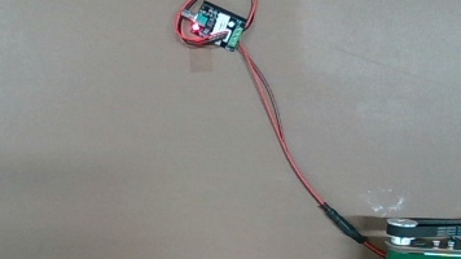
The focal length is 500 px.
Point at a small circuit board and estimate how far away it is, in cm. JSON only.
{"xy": [213, 18], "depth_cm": 50.6}
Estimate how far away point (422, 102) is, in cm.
51.5
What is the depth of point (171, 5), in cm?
51.4
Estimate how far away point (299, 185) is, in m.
0.534
